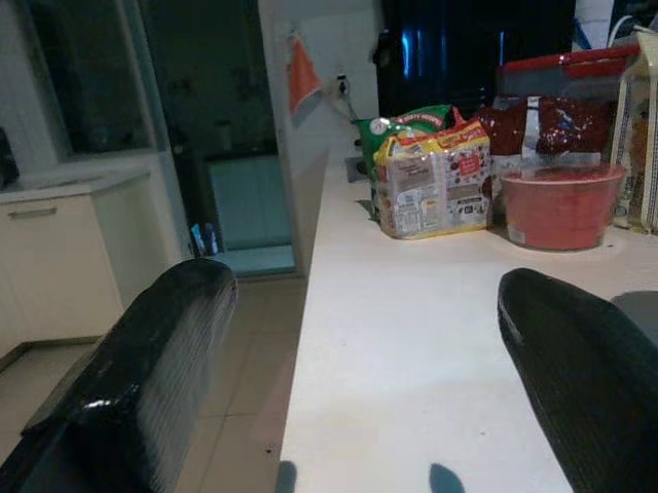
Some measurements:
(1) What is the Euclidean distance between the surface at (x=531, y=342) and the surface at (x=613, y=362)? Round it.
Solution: Close to 2 centimeters.
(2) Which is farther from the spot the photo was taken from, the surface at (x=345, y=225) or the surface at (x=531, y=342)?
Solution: The farther one is the surface at (x=345, y=225).
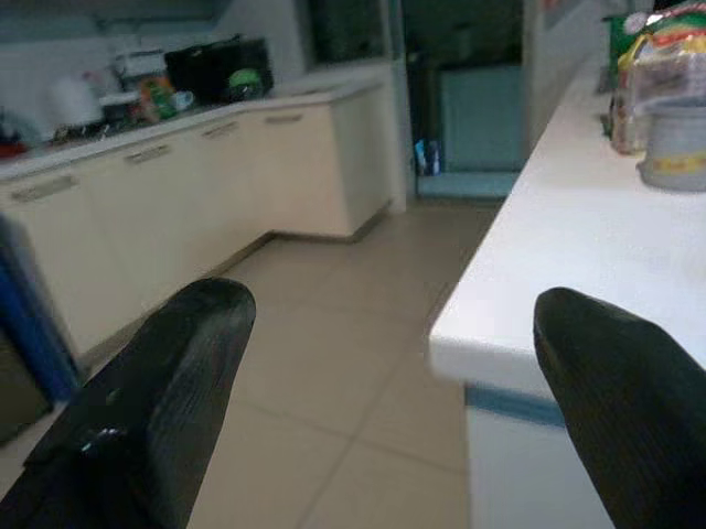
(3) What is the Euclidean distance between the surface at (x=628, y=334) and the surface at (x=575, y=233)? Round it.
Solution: Close to 36 centimeters.
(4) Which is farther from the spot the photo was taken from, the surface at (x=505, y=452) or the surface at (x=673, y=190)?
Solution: The farther one is the surface at (x=673, y=190).
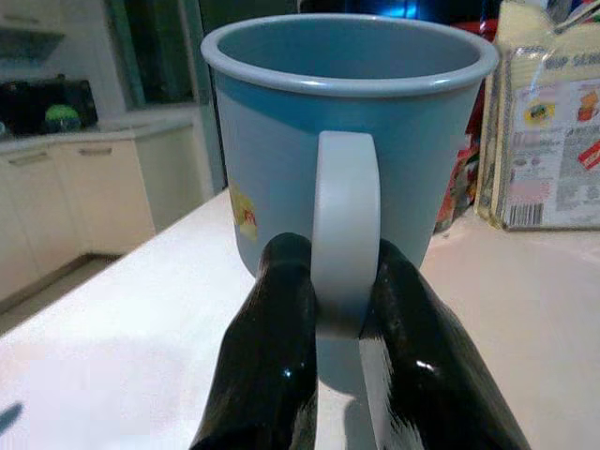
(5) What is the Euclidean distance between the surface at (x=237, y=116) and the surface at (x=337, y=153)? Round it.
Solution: Close to 4 centimeters.
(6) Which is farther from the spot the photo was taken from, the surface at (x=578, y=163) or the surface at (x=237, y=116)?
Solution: The farther one is the surface at (x=578, y=163).
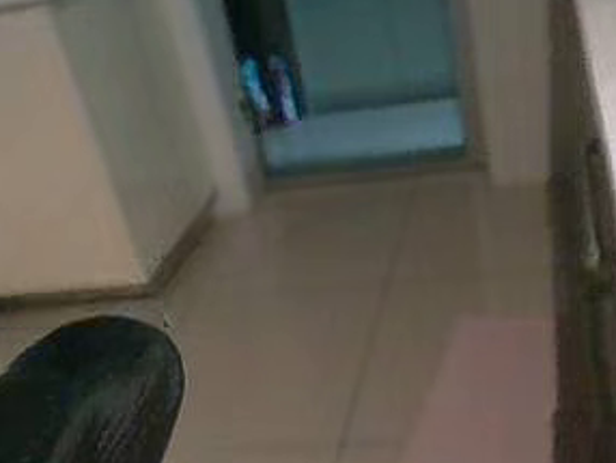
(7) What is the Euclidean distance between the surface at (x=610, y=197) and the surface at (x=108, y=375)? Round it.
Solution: Close to 36 centimeters.
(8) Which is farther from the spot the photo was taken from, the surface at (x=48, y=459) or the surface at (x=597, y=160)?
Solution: The farther one is the surface at (x=597, y=160).
